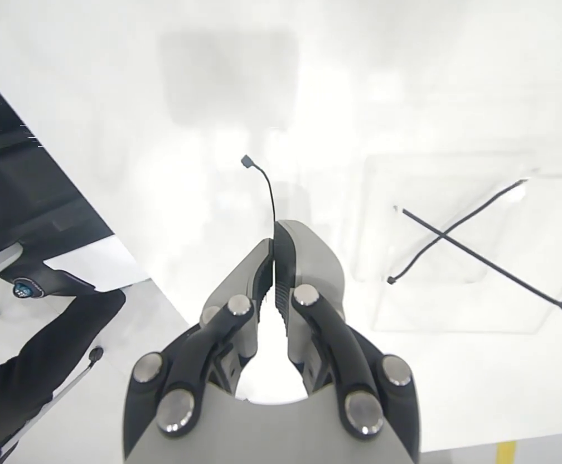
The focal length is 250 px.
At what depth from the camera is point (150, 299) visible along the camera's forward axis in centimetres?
106.0

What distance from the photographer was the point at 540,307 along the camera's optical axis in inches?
7.56

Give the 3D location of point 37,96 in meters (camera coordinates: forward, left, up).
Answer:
(0.130, 0.130, 0.073)

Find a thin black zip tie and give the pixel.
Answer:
(247, 161)

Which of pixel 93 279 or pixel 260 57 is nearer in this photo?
pixel 260 57

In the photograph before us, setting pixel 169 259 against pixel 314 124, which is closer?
pixel 314 124

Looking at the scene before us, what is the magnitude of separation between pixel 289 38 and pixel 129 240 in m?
0.156

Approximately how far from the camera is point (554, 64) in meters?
0.122

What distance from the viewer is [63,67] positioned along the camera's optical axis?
124mm

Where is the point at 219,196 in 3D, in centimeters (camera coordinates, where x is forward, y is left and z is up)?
(15.7, 3.9, 2.2)

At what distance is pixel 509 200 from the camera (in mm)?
154

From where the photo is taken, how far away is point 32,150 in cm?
45.2

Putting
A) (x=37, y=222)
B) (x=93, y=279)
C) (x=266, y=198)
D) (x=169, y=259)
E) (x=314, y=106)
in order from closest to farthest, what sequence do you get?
(x=314, y=106) → (x=266, y=198) → (x=169, y=259) → (x=37, y=222) → (x=93, y=279)

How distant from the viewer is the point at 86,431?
159.3 cm

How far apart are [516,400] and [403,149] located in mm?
281

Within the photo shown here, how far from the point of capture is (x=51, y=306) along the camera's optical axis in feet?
3.625

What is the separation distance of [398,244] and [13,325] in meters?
1.778

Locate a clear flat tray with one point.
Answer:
[452,305]

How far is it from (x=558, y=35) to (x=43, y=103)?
256mm
